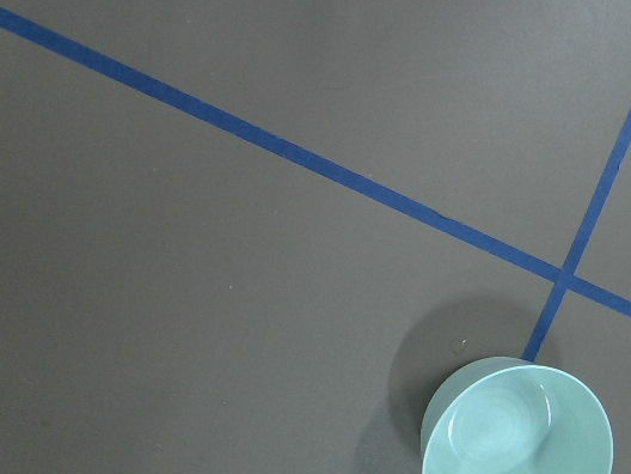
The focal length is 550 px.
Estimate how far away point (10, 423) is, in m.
0.315
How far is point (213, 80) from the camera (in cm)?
32.1
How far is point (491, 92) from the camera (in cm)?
35.1
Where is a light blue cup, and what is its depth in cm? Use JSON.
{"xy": [506, 414], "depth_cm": 36.4}
